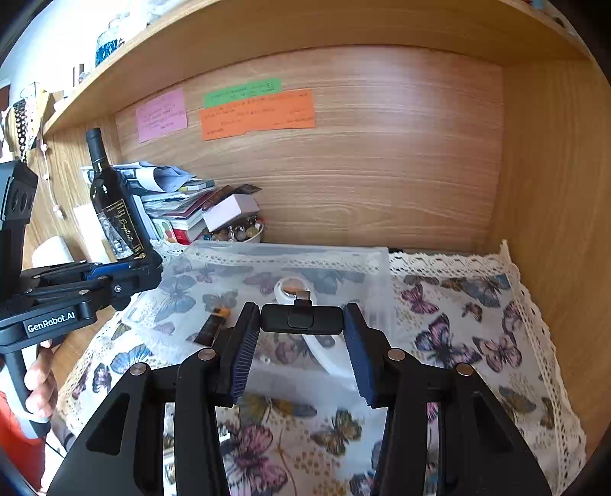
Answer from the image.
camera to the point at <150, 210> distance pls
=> 0.327 m
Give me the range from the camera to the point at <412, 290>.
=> 0.288 m
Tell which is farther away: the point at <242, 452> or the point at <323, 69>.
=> The point at <323, 69>
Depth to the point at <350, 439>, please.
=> 0.148 m
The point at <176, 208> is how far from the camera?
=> 0.327 m
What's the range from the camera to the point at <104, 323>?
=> 0.279 m
